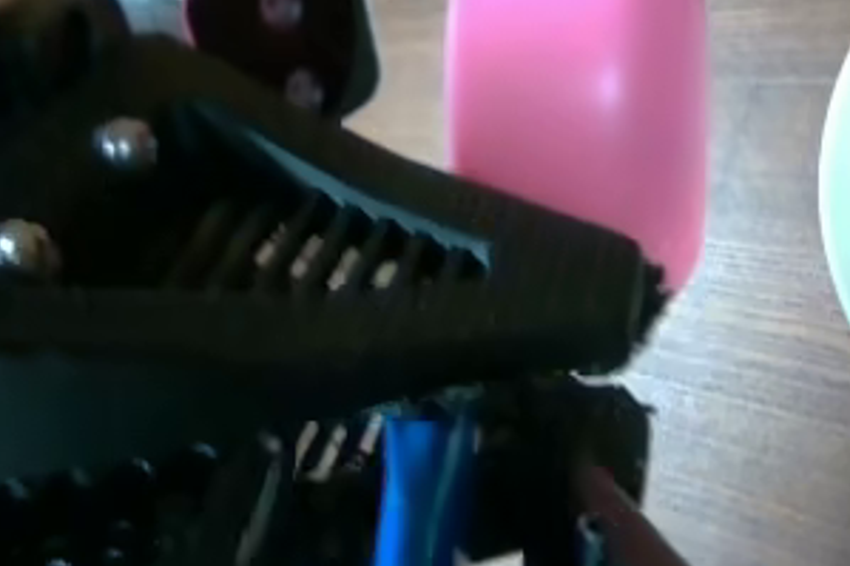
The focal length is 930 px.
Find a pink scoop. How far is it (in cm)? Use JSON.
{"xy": [575, 27], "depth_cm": 10.8}
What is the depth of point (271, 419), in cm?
8.6
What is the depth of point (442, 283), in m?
0.09
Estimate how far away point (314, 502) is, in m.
0.10
